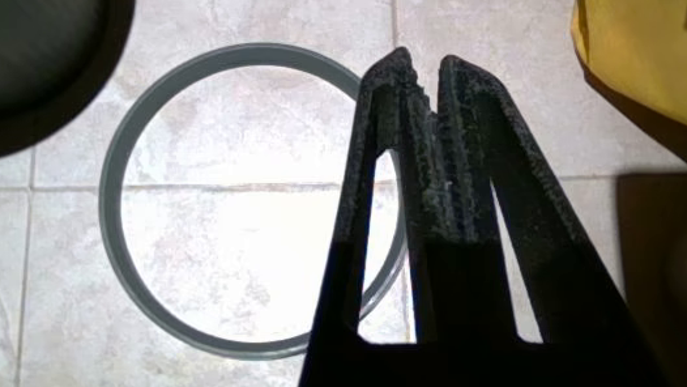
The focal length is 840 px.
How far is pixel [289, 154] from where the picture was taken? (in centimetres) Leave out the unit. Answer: 70.8
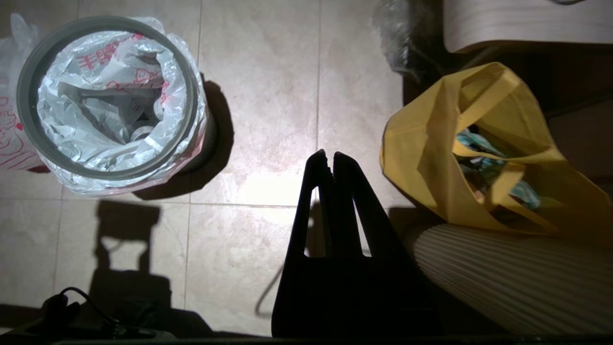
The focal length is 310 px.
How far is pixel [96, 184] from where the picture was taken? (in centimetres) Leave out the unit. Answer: 46.0
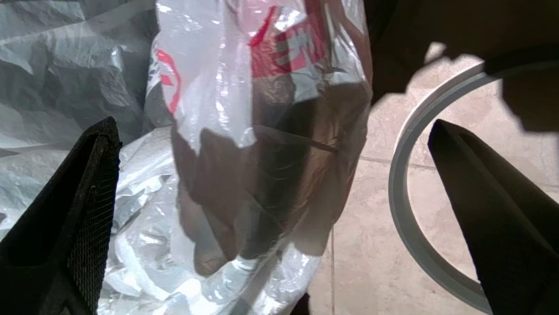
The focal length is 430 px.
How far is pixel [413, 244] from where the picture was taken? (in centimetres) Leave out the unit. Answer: 44.2
